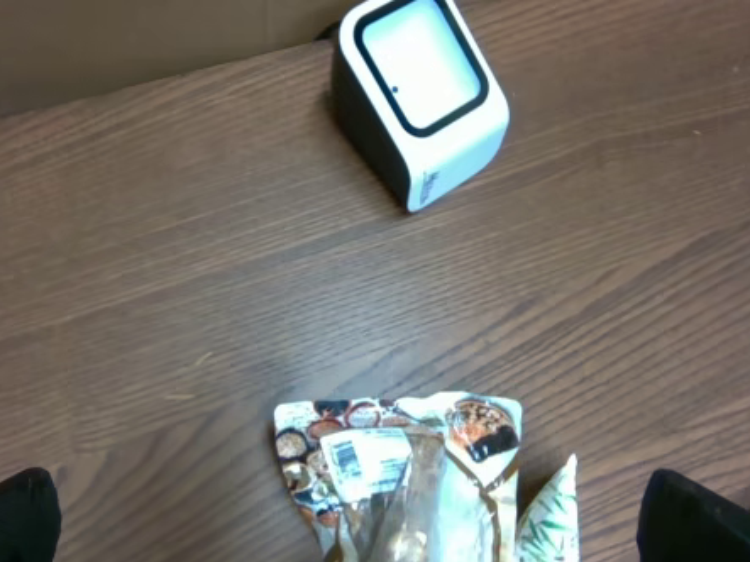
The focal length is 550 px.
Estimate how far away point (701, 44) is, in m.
0.48
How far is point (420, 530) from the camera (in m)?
0.31
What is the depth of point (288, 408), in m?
0.33
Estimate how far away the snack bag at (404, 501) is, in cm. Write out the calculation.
True size ≈ 13.2 cm
Opposite edges: (296, 502), (516, 500)
Size in the image = sqrt((516 - 296)^2 + (502 - 500)^2) = 220 px
Depth = focal length * true size / size in the image = 550 * 13.2 / 220 = 33.0 cm
